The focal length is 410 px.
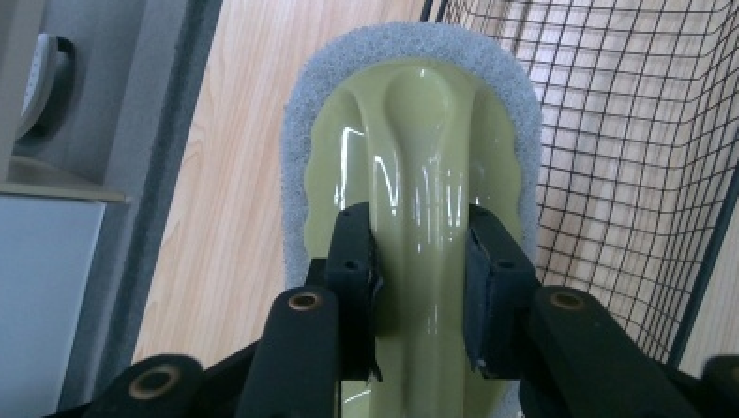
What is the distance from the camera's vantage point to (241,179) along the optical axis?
1.213ft

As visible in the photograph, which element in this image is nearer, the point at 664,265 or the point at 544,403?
the point at 544,403

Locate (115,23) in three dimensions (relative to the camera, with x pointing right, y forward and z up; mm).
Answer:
(-892, 1430, 652)

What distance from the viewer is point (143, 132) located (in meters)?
1.33

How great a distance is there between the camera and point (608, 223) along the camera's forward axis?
0.25 metres

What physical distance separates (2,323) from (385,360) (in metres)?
1.52

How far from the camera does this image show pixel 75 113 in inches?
58.82

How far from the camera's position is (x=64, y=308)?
4.182ft

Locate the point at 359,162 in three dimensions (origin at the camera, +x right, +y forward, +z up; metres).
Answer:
(-0.002, 0.098, 0.011)

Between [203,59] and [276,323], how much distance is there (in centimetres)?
136.4

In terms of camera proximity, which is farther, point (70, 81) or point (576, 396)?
point (70, 81)

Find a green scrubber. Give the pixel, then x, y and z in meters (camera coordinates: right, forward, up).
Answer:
[415, 177], at (0.010, 0.088, 0.007)

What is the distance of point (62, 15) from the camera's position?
1.57 meters

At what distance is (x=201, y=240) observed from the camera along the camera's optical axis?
1.265 feet

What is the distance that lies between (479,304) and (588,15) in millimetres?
255

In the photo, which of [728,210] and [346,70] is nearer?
[346,70]

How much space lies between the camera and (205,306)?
0.38 metres

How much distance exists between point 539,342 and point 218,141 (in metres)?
0.37
